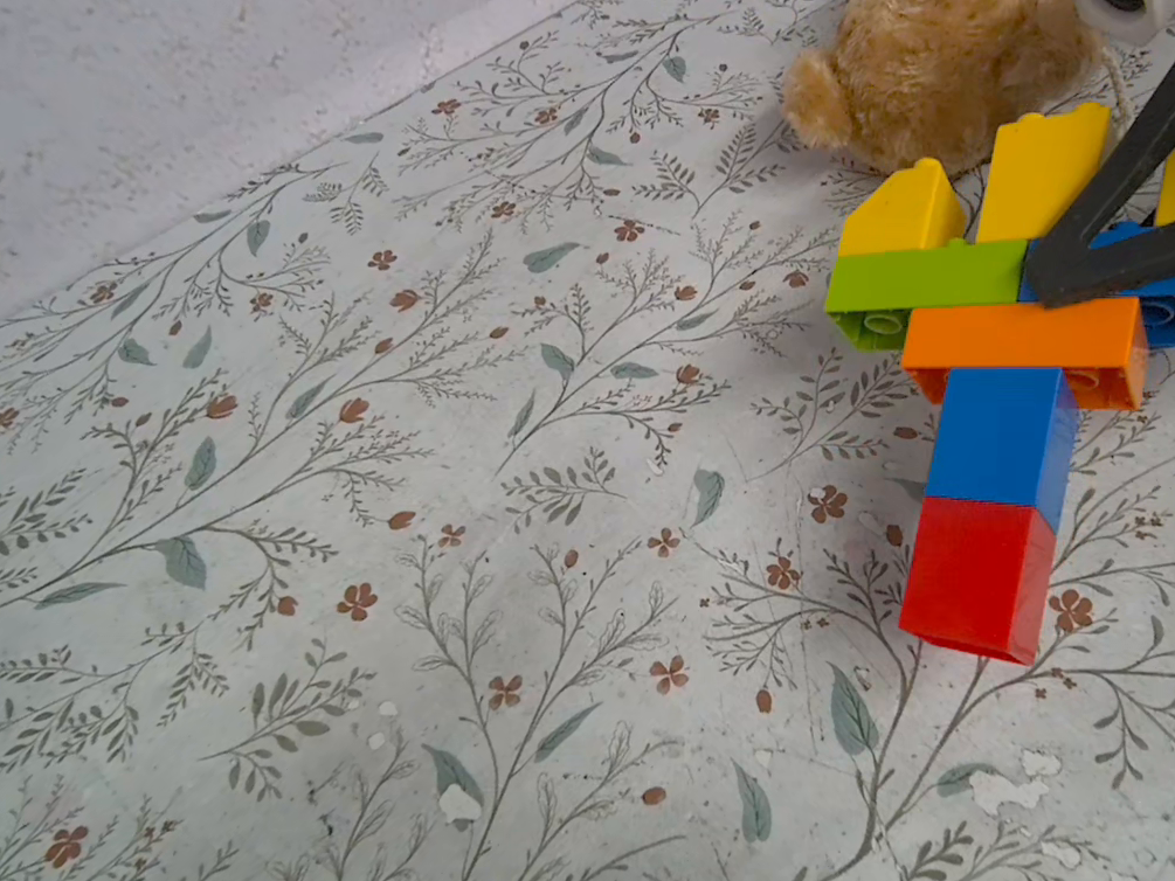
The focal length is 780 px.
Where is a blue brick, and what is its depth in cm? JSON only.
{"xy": [1011, 413], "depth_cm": 22.6}
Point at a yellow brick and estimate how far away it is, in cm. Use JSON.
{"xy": [1043, 150], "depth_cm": 24.2}
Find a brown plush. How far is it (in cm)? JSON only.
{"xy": [965, 42], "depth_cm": 33.4}
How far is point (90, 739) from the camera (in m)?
0.305
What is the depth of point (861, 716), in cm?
26.7
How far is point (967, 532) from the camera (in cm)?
22.2
